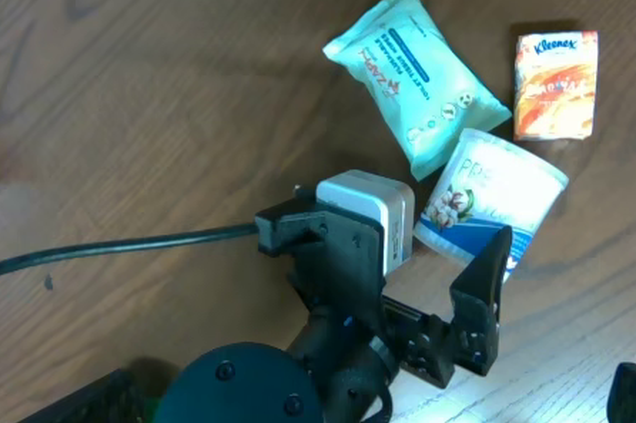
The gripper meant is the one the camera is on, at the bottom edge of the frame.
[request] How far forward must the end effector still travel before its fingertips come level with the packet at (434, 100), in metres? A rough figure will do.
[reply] approx. 0.29 m
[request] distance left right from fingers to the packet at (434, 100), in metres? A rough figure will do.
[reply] right: 0.05 m
